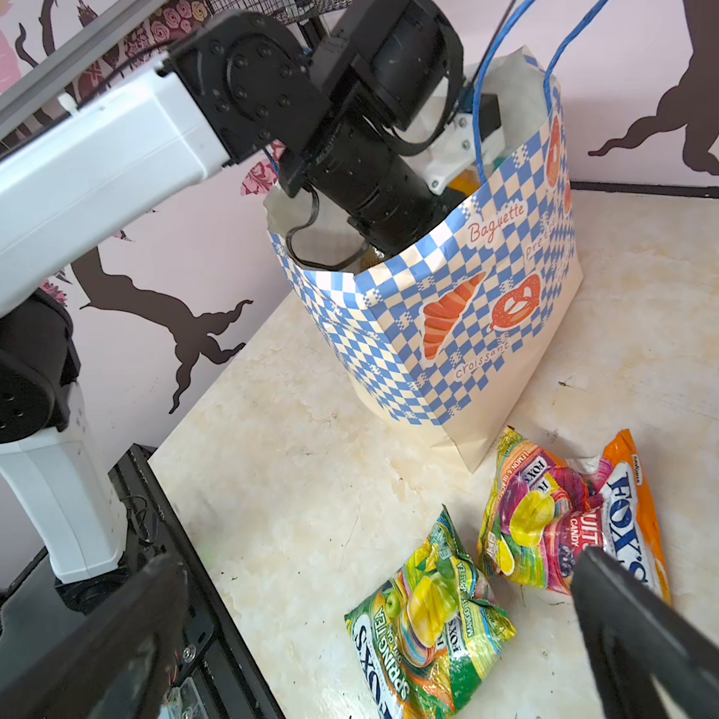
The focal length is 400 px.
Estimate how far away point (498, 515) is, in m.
0.354
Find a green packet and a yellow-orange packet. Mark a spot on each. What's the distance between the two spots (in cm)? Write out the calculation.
Green packet: at (428, 630), depth ≈ 33.0 cm
Yellow-orange packet: at (631, 537), depth ≈ 30.7 cm
Offset across the image ≈ 17.3 cm
Depth offset = 33.0 − 30.7 = 2.3 cm
Distance = √(offset across the image² + depth offset²) = √(17.3² + 2.3²) = 17.5 cm
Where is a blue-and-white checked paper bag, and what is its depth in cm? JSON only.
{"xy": [504, 238], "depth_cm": 28.0}
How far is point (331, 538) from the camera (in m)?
0.459
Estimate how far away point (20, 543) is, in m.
0.671
